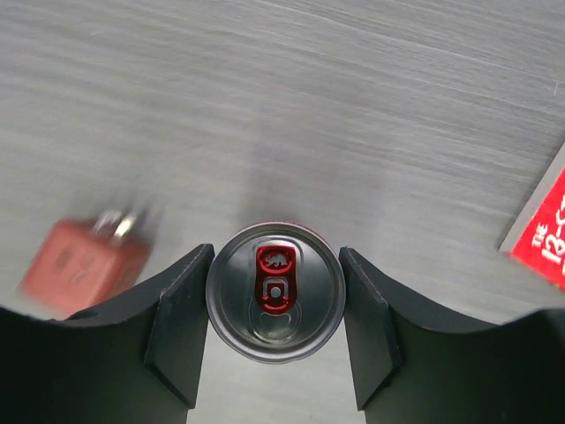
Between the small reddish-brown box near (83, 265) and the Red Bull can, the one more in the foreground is the Red Bull can.
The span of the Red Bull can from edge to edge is 5.0 cm.
